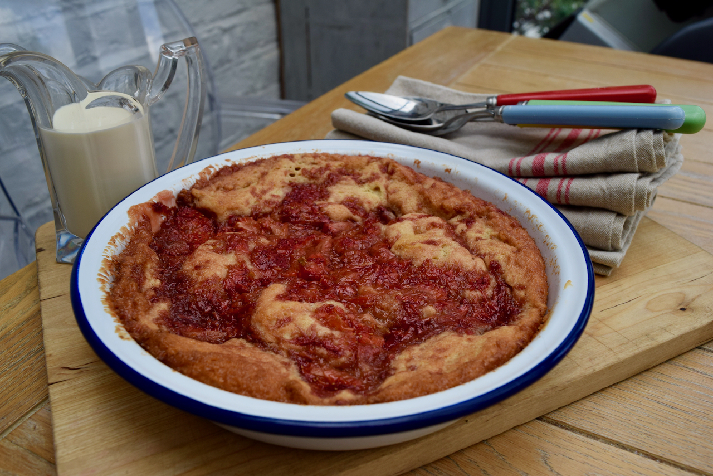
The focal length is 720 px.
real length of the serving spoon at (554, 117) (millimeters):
199
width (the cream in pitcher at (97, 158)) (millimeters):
72
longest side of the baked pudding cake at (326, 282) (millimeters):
240
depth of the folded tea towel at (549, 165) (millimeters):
457
